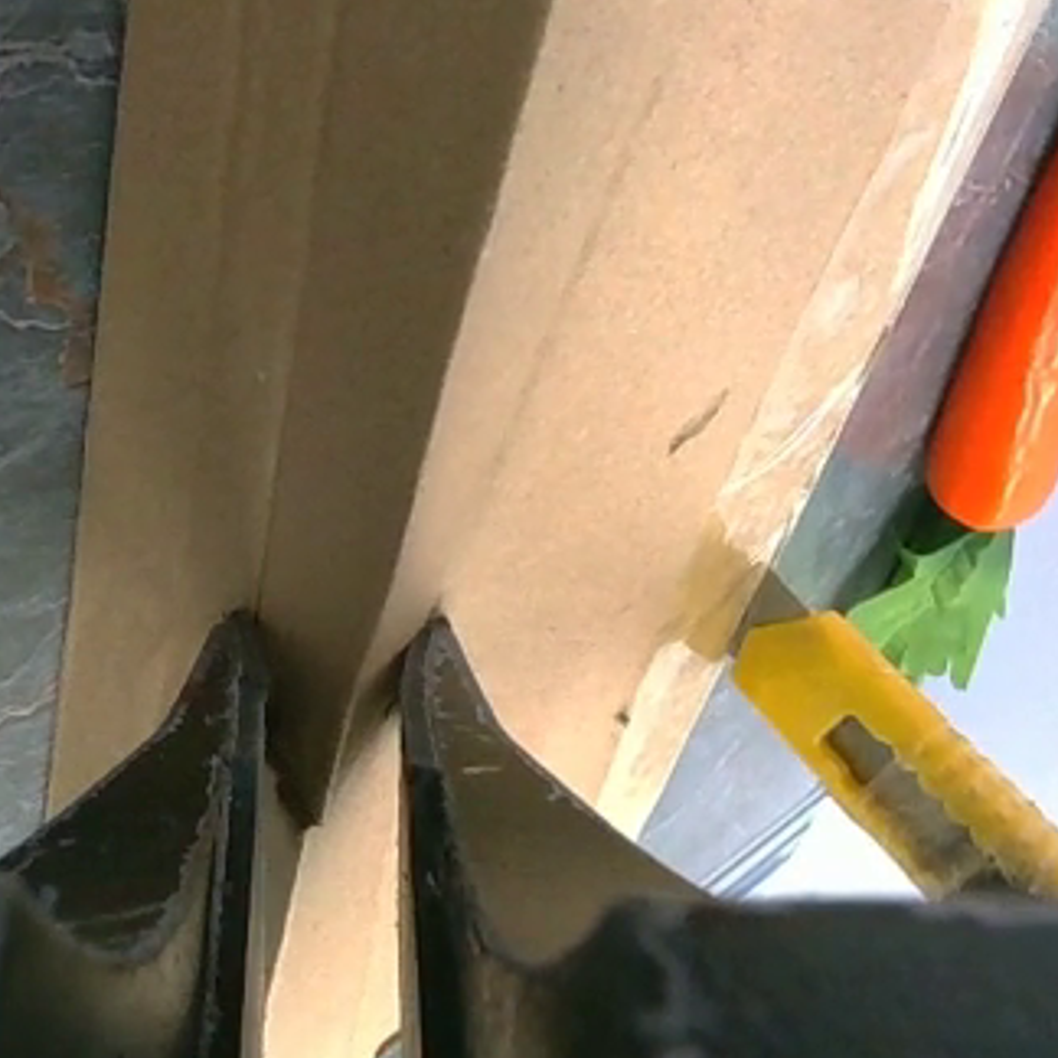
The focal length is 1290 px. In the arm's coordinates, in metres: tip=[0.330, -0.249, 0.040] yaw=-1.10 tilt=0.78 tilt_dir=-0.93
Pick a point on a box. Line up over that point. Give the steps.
Box: pixel (403, 204)
Spot straight below the gripper: (150, 516)
Gap right in the image ≈ 0.001 m
Gap up in the image ≈ 0.063 m
Image right, in the arm's axes = (cos(yaw), sin(yaw)) = (cos(-1.10), sin(-1.10)) = (0.454, -0.891)
Image up, in the arm's axes = (-sin(yaw), cos(yaw)) = (0.891, 0.454)
Move = gap right * image right + gap up * image up = 0.001 * (0.454, -0.891) + 0.063 * (0.891, 0.454) = (0.057, 0.028) m
Goal = tip + move = (0.330, -0.249) + (0.057, 0.028) = (0.387, -0.221) m
Distance to move = sqrt(0.057^2 + 0.028^2) = 0.064 m
Lined up to begin with (within 0.02 m)? 0.064 >= 0.02, so no
